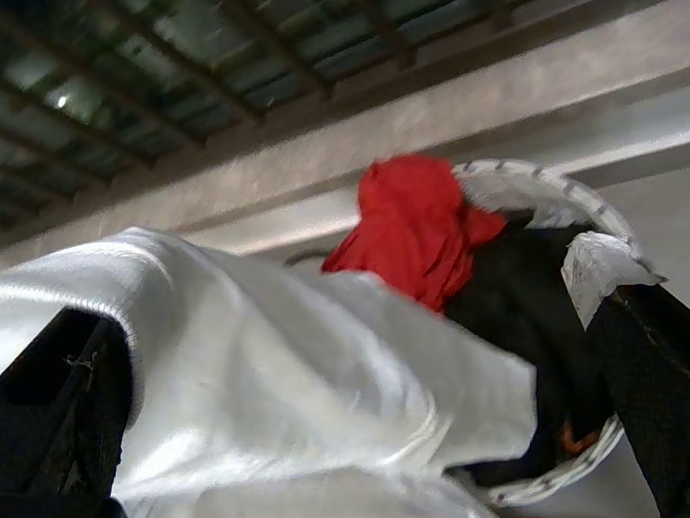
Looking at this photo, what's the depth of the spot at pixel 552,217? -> 59.7 cm
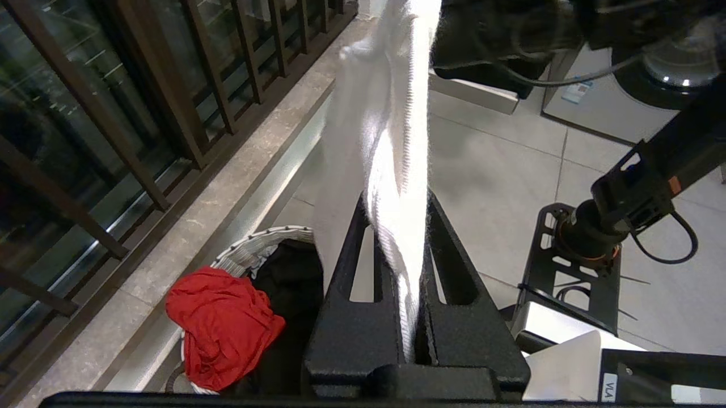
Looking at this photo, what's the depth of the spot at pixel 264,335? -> 69.5 cm
